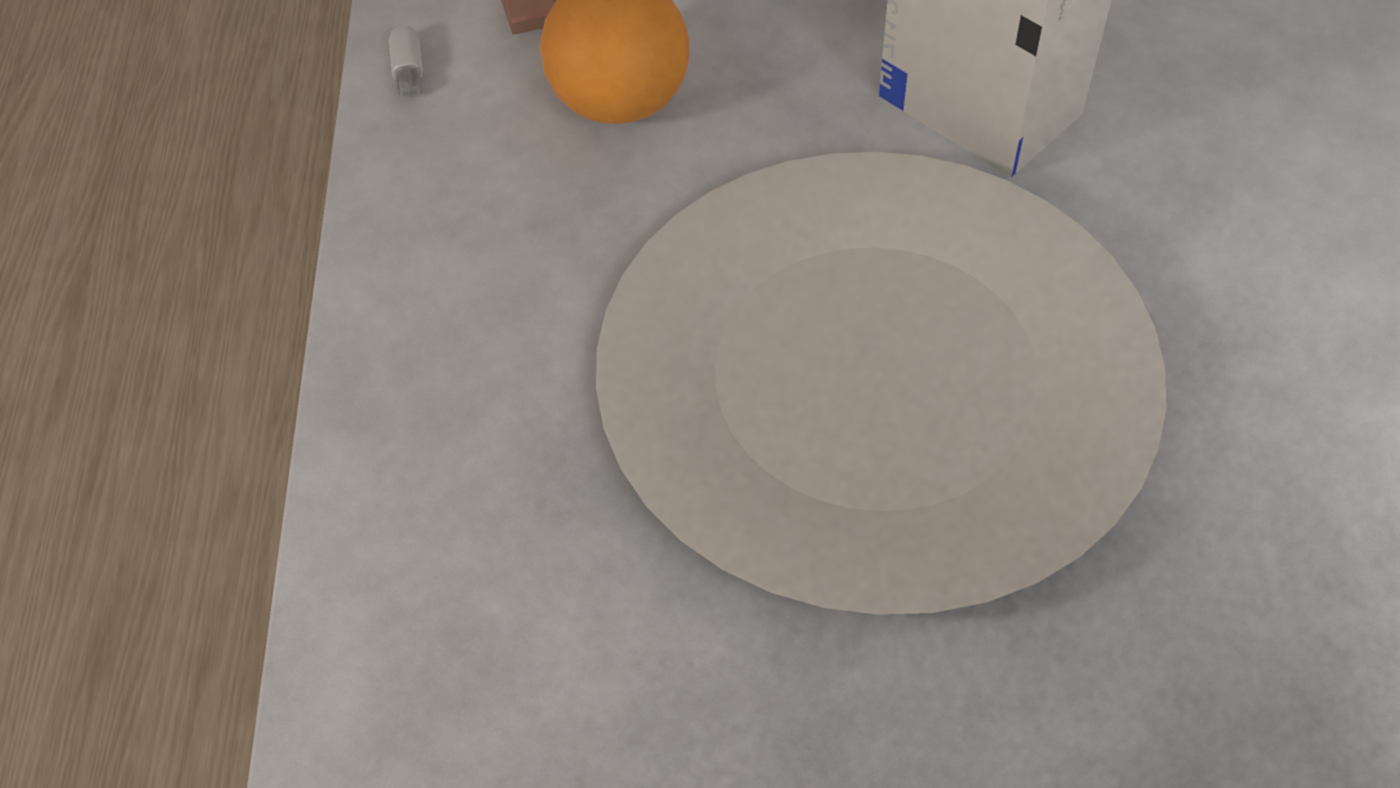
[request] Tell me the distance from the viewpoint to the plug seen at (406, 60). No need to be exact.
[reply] Approximately 821 mm.
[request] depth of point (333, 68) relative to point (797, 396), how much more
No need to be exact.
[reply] Point (333, 68) is farther by 1089 mm.
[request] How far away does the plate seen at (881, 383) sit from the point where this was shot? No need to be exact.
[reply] 696 mm or so.
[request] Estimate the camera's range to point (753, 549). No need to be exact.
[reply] Roughly 637 mm from the viewpoint.
